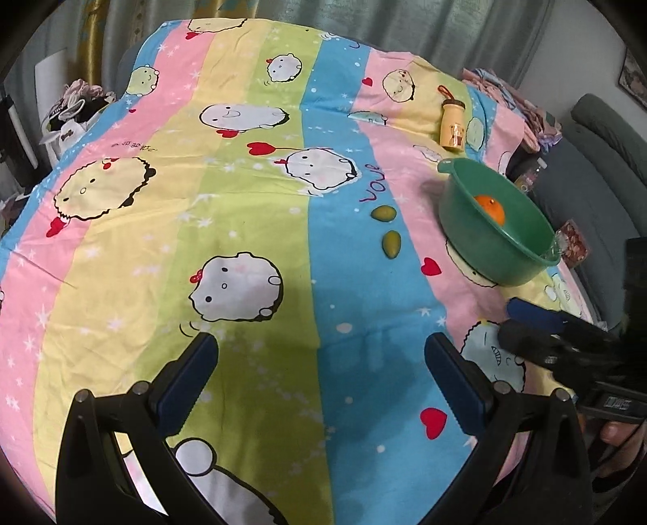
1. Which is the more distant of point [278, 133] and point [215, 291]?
point [278, 133]
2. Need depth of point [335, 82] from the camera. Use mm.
456
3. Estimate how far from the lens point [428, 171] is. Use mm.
398
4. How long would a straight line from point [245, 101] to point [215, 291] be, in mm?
462
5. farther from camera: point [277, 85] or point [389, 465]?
point [277, 85]
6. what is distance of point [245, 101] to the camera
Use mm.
433
